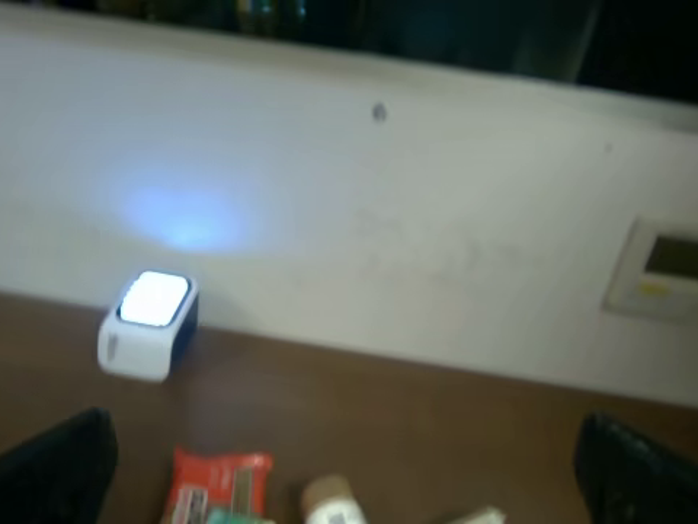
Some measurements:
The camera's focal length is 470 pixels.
Operator: Estimate the real-world distance between the point at <258, 382> and the wall at <464, 248>.
(1) 12.6 inches
(2) 5.9 inches
(3) 2.7 inches
(4) 1.3 inches
Robot: (1) 12.6 inches
Operator: Length of the straight line joining the point at <23, 338> and the point at <431, 169>?
(1) 11.9 inches
(2) 22.6 inches
(3) 6.2 inches
Robot: (2) 22.6 inches
Operator: If you measured straight from the point at <61, 171> to the point at <365, 419> with a ruler, what would you get?
(1) 5.7 inches
(2) 10.8 inches
(3) 20.5 inches
(4) 3.0 inches
Robot: (3) 20.5 inches
Operator: the depth at the wall at <464, 248>?
(1) 59.2 inches
(2) 91.5 inches
(3) 38.4 inches
(4) 24.8 inches
Robot: (4) 24.8 inches
Operator: Would you say the point at <44, 399> is behind the point at <23, 338>, depth-wise, from the camera's view?
(1) Yes
(2) No
Robot: (2) No
Operator: Less than 30 inches from the camera: is that where the point at <365, 419> is?
(1) Yes
(2) No
Robot: (1) Yes
Operator: Estimate the camera's range to the point at <431, 169>.
(1) 23.4 inches
(2) 8.3 inches
(3) 13.9 inches
Robot: (1) 23.4 inches
